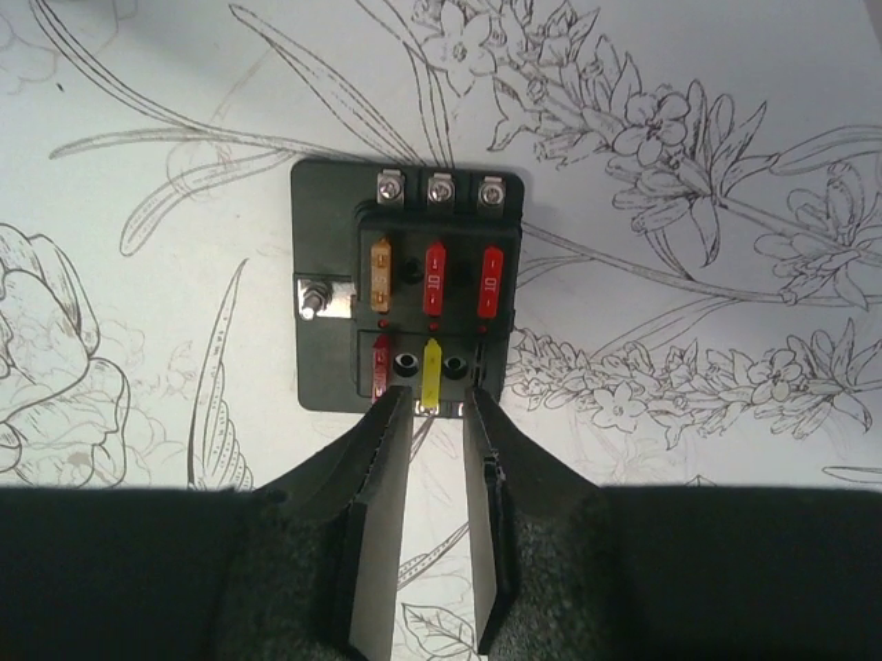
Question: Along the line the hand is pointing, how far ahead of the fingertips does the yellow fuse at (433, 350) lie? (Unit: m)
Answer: 0.021 m.

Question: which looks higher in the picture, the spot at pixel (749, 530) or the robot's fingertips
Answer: The robot's fingertips.

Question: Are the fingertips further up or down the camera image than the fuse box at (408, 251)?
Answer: Down.

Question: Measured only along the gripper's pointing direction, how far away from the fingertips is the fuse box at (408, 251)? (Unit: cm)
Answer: 3.8 cm.

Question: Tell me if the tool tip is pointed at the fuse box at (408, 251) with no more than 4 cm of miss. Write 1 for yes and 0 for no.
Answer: 1

